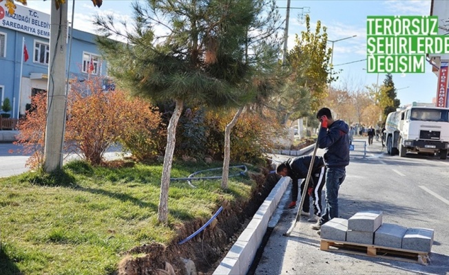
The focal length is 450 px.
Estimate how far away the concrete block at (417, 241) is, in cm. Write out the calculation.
Edges: (402, 240), (433, 240)
Real size ≈ 37.8 cm
Size in pixels = 433 − 402 = 31 px
Distance from the camera = focal length × real size ÷ size in pixels = 450 × 37.8 ÷ 31 = 548.7 cm
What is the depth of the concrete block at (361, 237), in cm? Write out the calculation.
Edges: (346, 235), (373, 238)
Real size ≈ 34.6 cm
Size in pixels = √((373 − 346)² + (238 − 235)²) = 27 px
Distance from the camera = focal length × real size ÷ size in pixels = 450 × 34.6 ÷ 27 = 576.7 cm
